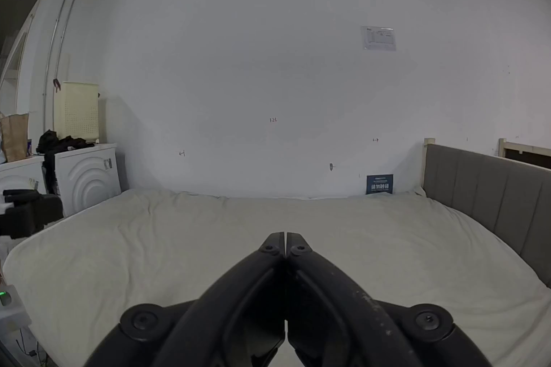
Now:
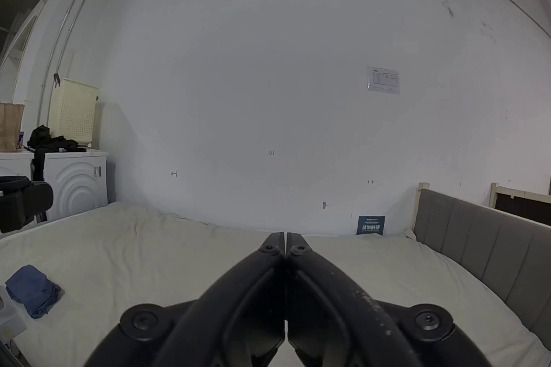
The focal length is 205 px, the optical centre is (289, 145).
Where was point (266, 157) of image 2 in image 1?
[269, 124]
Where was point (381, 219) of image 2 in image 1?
[390, 177]
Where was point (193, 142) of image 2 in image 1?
[197, 119]
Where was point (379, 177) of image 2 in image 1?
[383, 135]
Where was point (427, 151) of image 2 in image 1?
[430, 107]
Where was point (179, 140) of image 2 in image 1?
[183, 120]
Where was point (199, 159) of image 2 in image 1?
[204, 135]
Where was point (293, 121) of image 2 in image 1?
[292, 86]
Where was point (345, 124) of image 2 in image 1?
[344, 84]
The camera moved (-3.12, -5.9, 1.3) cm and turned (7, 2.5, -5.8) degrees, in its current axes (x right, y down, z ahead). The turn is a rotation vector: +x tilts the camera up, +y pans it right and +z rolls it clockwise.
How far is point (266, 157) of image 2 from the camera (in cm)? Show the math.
Same point in image 1: (269, 124)
Lens distortion: small
Without the rotation = (269, 124) rotated by (-7, -2.5, 5.8) degrees = (261, 147)
Shift in y = 147 - 157 = -10 px
Pixels from centre = 147 - 145 = 2 px
Depth = (focal length · move down - pixels from centre · move ahead) / shift = (205 · (-5.9) - 2 · 1.3) / (-10) = (-1209.5 - 2.6) / (-10) = -1212.1 / (-10) = 121.2 cm
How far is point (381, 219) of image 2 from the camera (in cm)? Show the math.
Same point in image 1: (390, 177)
Lens distortion: too large to triangulate
Depth ≈ 115.0 cm
